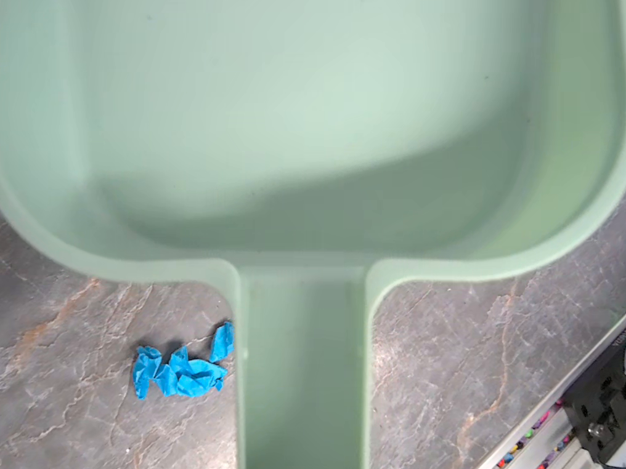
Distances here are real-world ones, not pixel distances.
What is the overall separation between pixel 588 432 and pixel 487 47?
1.248ft

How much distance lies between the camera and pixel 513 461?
1.116 ft

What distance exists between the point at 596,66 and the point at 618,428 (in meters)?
0.40

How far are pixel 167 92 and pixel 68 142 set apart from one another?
1.12 inches

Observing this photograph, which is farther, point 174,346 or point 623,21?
point 174,346

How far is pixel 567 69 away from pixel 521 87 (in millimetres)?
10

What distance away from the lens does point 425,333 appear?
0.32 meters

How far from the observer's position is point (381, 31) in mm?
115

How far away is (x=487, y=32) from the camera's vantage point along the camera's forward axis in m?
0.12

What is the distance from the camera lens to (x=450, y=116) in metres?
0.12

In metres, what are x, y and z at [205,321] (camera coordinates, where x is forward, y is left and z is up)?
(0.255, 0.068, -0.052)

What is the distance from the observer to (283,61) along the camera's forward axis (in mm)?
113

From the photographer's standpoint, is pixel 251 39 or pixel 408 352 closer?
pixel 251 39

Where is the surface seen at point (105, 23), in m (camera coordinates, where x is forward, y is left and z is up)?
(0.111, 0.054, 0.051)

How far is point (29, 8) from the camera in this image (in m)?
0.10

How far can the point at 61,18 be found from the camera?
0.11m

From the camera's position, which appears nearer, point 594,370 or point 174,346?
point 174,346

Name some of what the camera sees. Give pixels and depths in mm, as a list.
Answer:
- dustpan (302, 75): 114 mm
